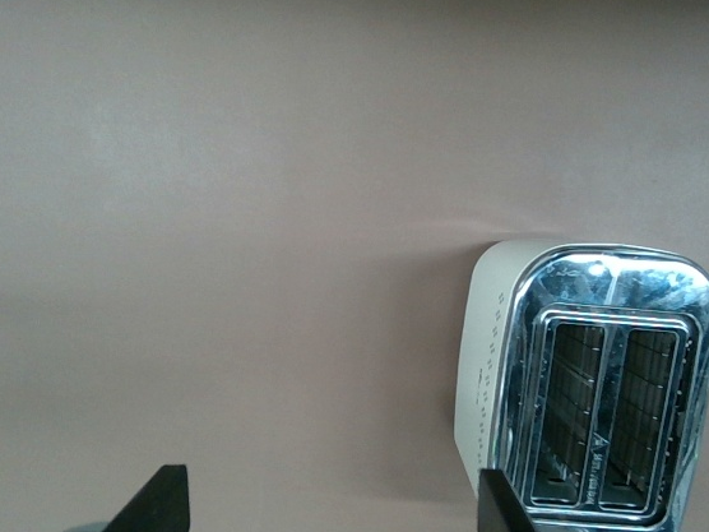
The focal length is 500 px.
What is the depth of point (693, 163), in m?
0.506
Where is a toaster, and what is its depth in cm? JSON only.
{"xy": [589, 338], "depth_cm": 35.6}
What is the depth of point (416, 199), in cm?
51.2
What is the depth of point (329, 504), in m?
0.559
